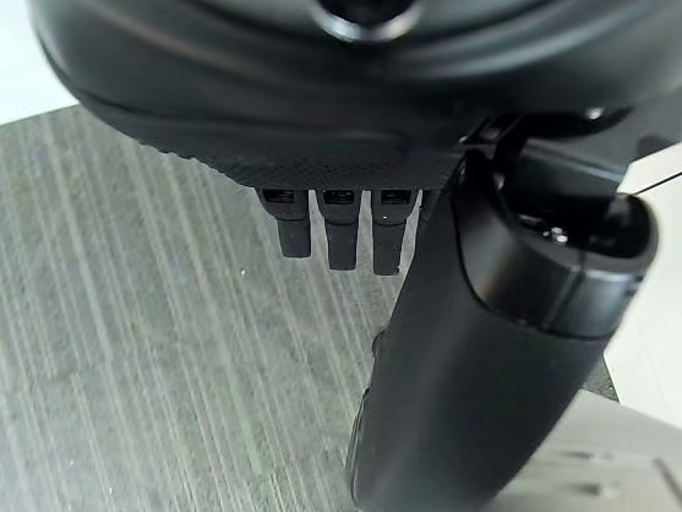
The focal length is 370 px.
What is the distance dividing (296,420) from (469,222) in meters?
0.56

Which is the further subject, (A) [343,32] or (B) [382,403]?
(B) [382,403]

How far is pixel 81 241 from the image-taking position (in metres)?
0.60

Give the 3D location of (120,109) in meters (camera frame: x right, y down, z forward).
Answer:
(-0.034, -0.023, 0.061)

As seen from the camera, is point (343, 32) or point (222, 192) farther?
point (222, 192)

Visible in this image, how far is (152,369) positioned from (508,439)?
23.57 inches

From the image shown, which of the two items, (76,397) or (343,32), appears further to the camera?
(76,397)

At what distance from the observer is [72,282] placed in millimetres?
587

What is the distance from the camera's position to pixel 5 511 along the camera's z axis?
532mm

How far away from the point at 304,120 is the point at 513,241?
0.124 feet

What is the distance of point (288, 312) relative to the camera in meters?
0.58

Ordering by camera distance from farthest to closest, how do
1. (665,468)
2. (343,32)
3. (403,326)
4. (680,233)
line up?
(680,233) → (665,468) → (403,326) → (343,32)

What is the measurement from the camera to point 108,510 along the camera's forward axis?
538mm

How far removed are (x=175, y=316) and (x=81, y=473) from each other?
24.2cm

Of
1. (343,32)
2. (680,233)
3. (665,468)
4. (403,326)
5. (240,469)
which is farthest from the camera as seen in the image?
(240,469)

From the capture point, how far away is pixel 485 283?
60 mm

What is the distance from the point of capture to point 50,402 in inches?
21.94

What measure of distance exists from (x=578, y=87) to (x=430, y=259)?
34 mm

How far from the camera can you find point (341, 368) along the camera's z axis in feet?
1.85

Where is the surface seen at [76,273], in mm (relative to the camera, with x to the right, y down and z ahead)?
(-392, 27, 590)

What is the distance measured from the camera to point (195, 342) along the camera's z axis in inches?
22.64

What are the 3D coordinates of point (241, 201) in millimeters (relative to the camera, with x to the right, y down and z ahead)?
(-155, -86, 604)

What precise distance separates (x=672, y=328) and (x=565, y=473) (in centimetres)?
45.4
